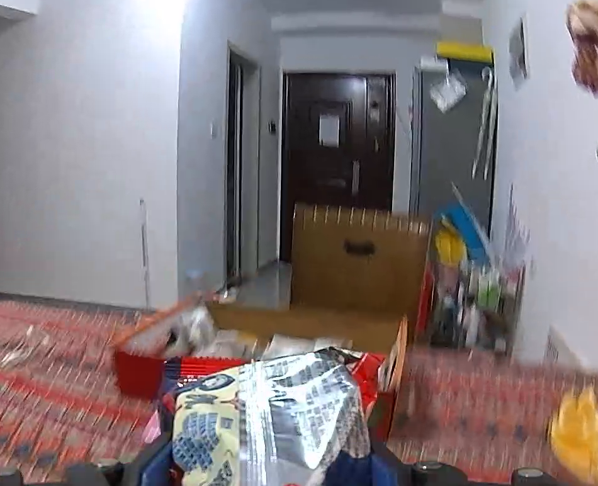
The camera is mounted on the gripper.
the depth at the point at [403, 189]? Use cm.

about 477 cm

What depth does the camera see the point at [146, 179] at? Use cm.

about 296 cm

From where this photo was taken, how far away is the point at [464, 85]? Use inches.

about 113 in

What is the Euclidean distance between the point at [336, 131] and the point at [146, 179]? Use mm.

about 2436 mm

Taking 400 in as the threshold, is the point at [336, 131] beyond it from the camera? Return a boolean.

false

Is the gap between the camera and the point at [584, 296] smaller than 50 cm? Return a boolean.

false

